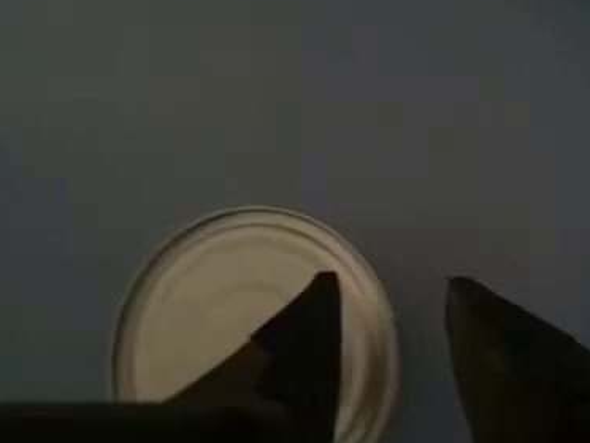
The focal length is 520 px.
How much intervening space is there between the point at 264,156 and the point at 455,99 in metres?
0.074

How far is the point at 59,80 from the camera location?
0.776ft

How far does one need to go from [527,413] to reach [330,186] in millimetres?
128

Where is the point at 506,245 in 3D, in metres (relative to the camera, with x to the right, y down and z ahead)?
(0.070, 0.008, 0.164)

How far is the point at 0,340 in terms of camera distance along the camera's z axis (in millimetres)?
216

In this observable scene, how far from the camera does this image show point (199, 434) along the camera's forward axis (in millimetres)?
36

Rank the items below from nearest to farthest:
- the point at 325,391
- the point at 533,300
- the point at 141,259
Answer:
the point at 325,391 < the point at 533,300 < the point at 141,259

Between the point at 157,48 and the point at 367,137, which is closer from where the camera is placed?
the point at 367,137

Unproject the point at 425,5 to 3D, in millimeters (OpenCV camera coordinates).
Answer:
(50, -83, 191)

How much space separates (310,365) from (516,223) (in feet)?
0.396

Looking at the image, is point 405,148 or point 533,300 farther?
point 405,148

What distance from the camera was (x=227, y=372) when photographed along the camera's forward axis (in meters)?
0.067

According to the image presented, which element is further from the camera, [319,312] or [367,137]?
[367,137]

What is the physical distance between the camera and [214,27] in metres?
0.218

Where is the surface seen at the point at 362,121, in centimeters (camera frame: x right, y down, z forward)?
(2.5, -3.7, 18.9)

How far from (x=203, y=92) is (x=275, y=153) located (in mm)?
42

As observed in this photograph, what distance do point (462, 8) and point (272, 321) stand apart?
156mm

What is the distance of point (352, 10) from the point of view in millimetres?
200

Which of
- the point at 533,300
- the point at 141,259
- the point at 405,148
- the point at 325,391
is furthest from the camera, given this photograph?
the point at 141,259

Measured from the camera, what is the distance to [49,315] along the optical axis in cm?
21.2

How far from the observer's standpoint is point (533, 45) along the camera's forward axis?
6.87 inches

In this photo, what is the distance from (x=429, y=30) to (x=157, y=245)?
0.431 ft

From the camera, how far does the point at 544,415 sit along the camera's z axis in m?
0.062
